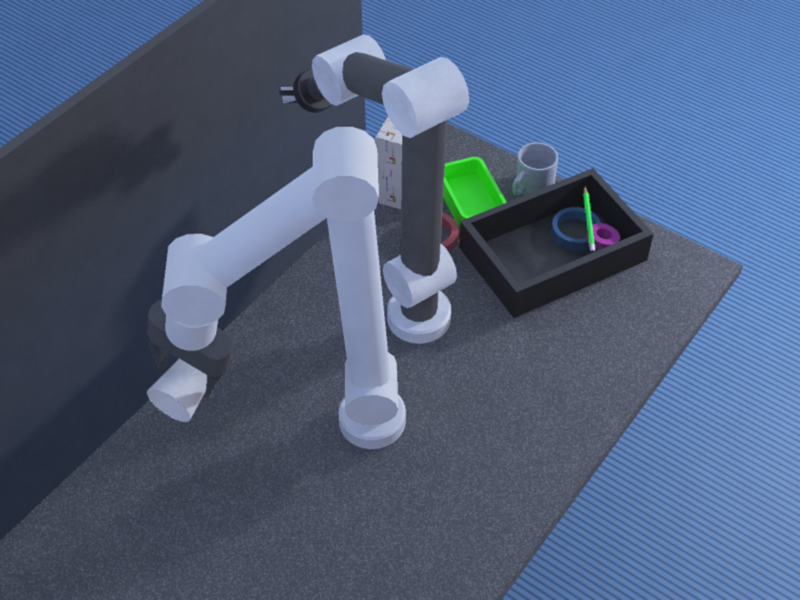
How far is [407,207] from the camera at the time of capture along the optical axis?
6.262ft

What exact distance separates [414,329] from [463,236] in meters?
0.237

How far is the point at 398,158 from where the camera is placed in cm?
224.8

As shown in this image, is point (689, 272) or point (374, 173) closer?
point (374, 173)

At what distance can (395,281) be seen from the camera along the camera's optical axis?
2055 mm

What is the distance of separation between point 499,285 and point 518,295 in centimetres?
6.0

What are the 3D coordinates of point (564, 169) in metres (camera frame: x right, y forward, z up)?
(0.485, 3.492, 0.385)

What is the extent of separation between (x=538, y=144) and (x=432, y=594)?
37.68 inches

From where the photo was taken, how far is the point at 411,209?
6.253 ft

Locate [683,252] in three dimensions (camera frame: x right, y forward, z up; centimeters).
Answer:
(54.5, 227.7, 9.1)

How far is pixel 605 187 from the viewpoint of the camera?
2.284 metres

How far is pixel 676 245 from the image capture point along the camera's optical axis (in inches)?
90.10

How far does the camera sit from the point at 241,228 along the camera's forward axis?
1.586 m

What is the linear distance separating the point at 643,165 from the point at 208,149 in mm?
1657

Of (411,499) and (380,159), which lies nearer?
(411,499)

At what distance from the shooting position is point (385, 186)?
2.320m

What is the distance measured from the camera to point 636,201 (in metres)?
3.407

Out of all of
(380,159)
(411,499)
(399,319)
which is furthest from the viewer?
(380,159)

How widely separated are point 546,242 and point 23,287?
3.175ft

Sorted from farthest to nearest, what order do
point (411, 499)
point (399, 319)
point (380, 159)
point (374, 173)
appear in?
point (380, 159) → point (399, 319) → point (411, 499) → point (374, 173)

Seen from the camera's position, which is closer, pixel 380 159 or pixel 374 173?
pixel 374 173

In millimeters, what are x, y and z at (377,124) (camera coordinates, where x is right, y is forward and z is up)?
(-69, 3621, 536)

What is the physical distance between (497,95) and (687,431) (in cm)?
131.5
